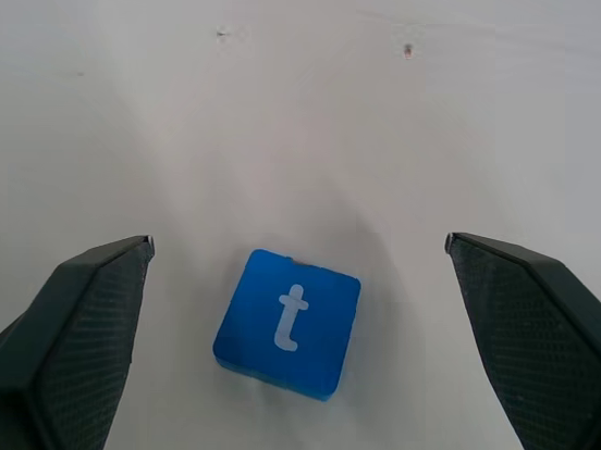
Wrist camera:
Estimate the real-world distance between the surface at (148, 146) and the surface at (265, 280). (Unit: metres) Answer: Just about 0.071 m.
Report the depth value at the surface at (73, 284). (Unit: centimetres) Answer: It's about 6.8 cm away.
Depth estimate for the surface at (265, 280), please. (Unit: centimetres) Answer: The surface at (265, 280) sits about 10.9 cm away.
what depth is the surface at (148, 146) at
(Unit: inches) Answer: About 5.8 in.
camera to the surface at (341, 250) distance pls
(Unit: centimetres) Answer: About 12.9 cm from the camera.
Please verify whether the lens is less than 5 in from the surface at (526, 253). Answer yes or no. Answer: Yes.
